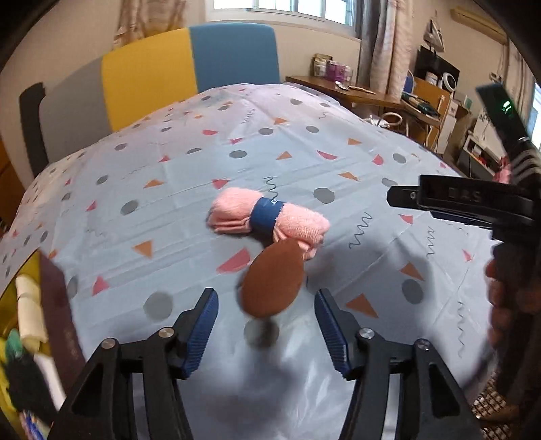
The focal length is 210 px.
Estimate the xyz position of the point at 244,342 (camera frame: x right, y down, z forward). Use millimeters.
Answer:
(-17, 85, 152)

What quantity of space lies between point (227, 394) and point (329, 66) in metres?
1.434

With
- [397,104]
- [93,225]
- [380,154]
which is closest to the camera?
[93,225]

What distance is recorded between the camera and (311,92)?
2.187 ft

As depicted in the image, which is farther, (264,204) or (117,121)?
(117,121)

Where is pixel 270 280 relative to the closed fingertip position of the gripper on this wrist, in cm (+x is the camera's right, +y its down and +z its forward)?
(0.3, -0.3, 1.9)

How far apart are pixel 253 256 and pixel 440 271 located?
0.233 meters

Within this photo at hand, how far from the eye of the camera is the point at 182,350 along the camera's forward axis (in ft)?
0.220

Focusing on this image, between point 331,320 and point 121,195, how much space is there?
342 mm

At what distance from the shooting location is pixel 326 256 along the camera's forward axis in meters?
0.209

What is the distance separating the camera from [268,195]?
0.871 ft

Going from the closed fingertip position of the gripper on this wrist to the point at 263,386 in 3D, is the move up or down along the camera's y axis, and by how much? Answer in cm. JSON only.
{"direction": "down", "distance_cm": 7.8}

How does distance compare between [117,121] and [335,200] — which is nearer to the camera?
[335,200]

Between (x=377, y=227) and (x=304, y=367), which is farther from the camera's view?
(x=377, y=227)

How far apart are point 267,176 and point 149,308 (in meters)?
0.229

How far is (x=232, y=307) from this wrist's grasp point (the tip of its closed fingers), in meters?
0.056

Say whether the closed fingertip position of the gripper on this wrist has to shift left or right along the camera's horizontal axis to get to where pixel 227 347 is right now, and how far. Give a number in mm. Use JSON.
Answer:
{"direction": "left", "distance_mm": 30}

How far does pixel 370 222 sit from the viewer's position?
0.788 ft

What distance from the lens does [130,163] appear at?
350 mm

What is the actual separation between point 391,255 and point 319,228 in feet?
0.329

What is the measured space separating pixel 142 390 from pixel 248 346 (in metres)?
0.103

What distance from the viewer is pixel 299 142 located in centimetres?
35.8

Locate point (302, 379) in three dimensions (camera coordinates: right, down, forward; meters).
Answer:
(0.028, 0.110, 0.131)

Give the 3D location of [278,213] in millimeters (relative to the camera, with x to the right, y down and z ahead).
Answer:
(12, -22, 198)

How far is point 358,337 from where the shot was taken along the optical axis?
7.0cm

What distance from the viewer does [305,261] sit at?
0.671 feet

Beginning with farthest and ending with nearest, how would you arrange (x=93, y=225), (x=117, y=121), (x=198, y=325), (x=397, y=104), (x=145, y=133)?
(x=397, y=104)
(x=117, y=121)
(x=145, y=133)
(x=93, y=225)
(x=198, y=325)
